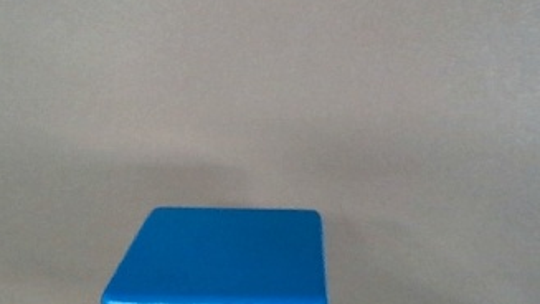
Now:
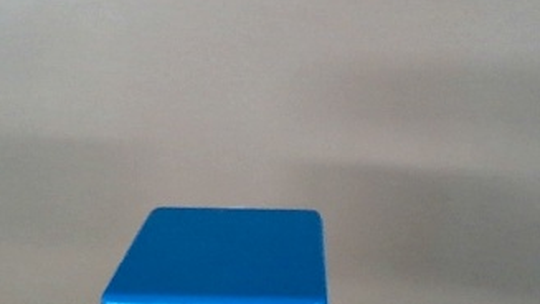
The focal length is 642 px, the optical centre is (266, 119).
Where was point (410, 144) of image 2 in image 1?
out of view
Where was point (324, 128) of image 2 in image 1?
out of view
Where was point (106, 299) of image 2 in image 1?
moved
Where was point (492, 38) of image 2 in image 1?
out of view
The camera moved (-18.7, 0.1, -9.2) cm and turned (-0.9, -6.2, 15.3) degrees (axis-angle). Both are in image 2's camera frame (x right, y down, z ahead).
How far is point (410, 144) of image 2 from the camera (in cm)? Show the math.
Match in image 1: out of view, so can't triangulate
Estimated depth: about 33.1 cm
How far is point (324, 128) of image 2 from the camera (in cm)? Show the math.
Match in image 1: out of view, so can't triangulate
Estimated depth: about 33.3 cm
